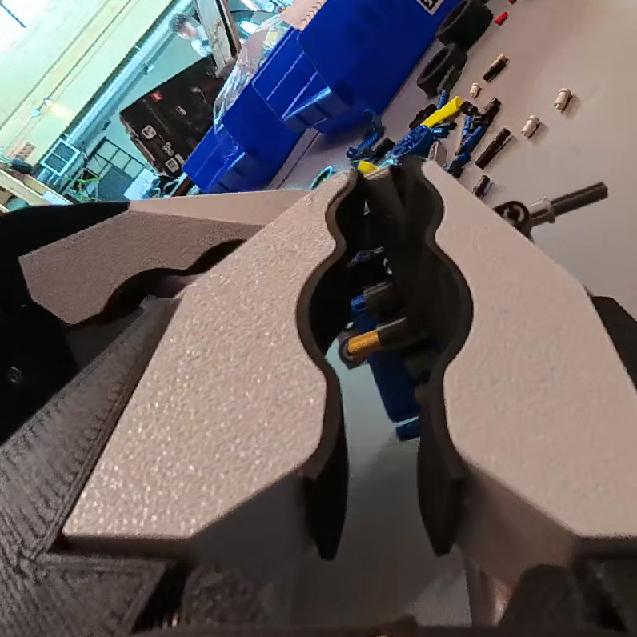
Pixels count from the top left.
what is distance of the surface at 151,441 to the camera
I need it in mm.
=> 78 millimetres
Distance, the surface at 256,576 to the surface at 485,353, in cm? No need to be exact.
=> 4 centimetres
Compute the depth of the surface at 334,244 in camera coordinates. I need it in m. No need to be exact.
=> 0.10 metres
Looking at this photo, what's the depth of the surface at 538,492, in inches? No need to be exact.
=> 3 inches
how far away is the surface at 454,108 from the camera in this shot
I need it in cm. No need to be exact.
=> 40 centimetres
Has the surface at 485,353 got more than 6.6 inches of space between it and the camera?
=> No
